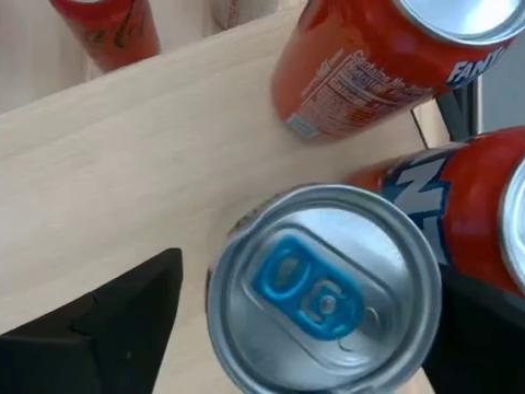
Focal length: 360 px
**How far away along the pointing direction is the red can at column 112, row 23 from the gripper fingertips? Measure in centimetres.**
17.5 centimetres

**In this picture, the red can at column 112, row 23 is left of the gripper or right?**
Left

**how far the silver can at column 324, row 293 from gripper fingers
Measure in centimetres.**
3.5 centimetres

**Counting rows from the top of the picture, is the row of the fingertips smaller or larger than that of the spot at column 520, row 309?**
Smaller

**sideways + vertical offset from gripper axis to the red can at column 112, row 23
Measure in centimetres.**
10.9 centimetres left and 8.4 centimetres up

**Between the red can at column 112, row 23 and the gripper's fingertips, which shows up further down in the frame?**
The gripper's fingertips

